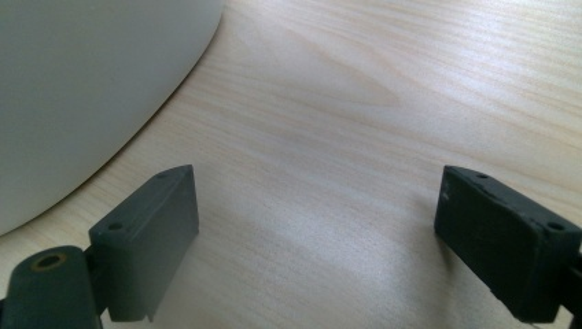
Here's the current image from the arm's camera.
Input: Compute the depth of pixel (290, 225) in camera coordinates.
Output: Looks like 4.5 in.
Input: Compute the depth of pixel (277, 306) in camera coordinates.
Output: Looks like 4.0 in.
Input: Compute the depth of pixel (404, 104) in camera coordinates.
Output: Looks like 5.4 in.
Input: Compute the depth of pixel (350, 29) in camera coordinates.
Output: Looks like 6.2 in.
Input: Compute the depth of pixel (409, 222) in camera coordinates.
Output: Looks like 4.5 in.
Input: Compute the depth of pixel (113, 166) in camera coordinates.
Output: Looks like 5.1 in.
